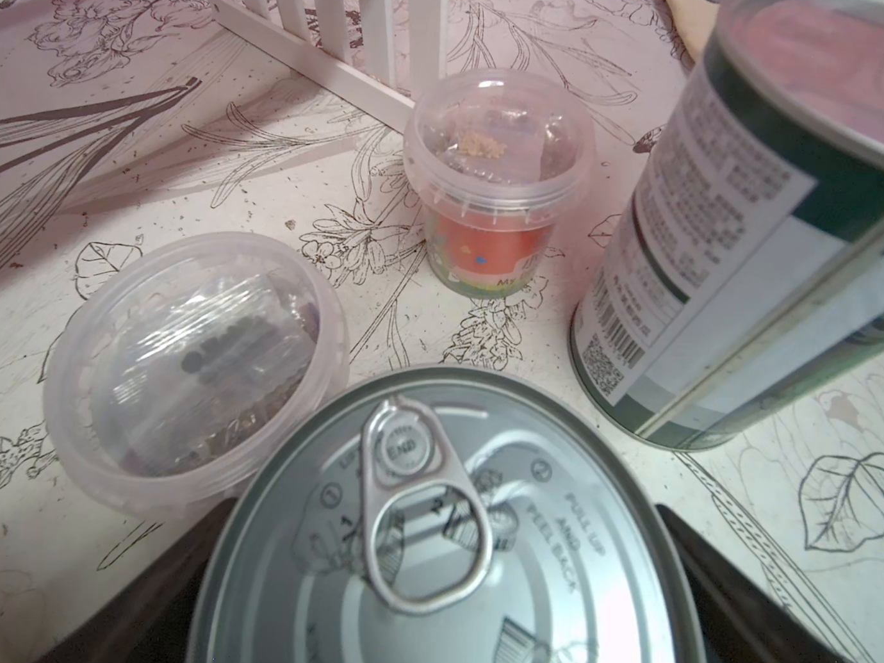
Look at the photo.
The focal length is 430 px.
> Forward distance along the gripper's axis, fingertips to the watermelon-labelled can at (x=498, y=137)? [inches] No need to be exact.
Estimated 4 in.
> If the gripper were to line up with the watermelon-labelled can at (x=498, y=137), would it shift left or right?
Going by the photo, right.
